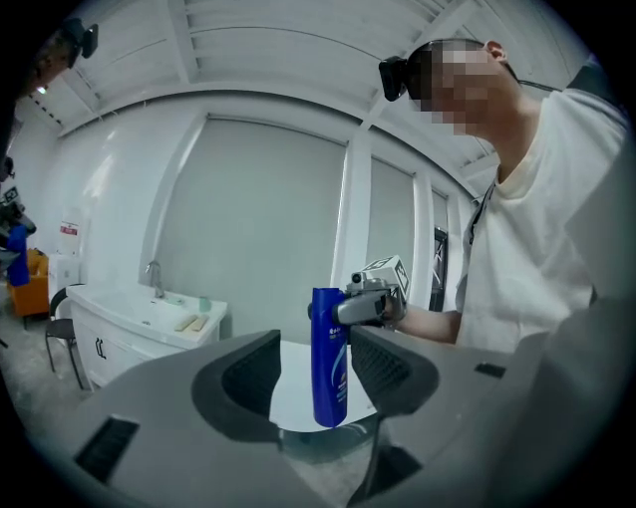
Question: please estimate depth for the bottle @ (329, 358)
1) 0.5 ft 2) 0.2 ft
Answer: 1

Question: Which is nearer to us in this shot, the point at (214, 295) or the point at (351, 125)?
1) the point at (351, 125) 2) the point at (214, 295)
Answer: 2

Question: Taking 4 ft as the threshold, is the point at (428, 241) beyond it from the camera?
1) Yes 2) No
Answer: 1

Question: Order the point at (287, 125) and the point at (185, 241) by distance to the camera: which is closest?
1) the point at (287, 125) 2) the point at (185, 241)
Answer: 2

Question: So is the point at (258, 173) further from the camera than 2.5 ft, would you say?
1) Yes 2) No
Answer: 1

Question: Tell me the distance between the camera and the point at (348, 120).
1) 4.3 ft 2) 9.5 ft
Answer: 1

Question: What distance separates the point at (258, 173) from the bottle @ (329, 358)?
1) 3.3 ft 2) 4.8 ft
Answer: 2

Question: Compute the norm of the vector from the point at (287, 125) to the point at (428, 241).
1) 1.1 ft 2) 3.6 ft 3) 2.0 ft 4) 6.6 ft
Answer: 4

